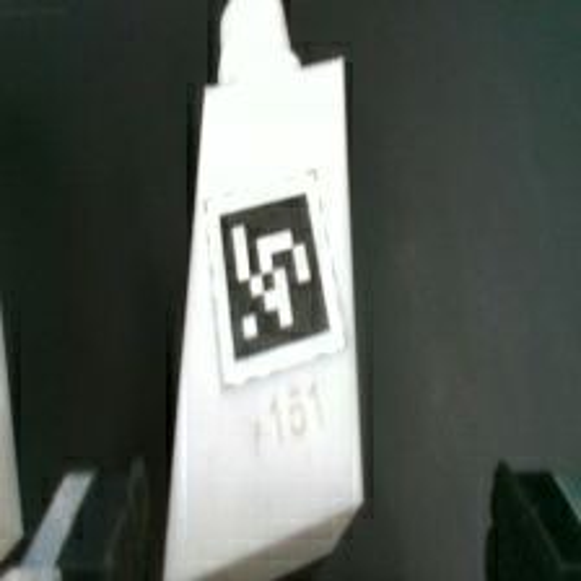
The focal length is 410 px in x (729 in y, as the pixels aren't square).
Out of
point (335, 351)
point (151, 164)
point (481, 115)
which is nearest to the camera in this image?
point (335, 351)

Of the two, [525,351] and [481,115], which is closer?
[525,351]

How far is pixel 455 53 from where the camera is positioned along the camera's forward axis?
16.1cm

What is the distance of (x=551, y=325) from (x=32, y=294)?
0.516 feet

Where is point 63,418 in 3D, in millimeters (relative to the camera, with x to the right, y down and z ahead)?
(-61, 20, 108)

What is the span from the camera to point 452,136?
14.9 centimetres

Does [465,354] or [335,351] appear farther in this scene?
[465,354]

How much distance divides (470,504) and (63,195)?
130 millimetres

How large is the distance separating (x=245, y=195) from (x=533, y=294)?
0.099 m

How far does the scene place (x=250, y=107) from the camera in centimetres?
9.8

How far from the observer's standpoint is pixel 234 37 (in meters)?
0.117

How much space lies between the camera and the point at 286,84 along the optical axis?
3.97 inches

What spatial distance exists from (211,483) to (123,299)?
61 millimetres

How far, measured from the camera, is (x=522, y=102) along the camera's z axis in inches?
6.20

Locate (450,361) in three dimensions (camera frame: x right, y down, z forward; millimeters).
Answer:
(47, 13, 124)

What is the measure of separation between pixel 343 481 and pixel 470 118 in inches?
4.35

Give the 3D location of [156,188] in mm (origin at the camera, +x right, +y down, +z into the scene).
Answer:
(-44, -18, 131)

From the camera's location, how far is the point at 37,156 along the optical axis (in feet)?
0.426

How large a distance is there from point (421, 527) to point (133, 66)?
12.5 cm

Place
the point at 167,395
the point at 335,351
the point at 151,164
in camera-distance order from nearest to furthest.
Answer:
the point at 335,351, the point at 167,395, the point at 151,164

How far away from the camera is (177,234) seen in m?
0.127

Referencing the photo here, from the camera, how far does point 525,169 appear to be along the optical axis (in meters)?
0.148

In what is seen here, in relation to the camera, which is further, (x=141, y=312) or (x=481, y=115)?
(x=481, y=115)
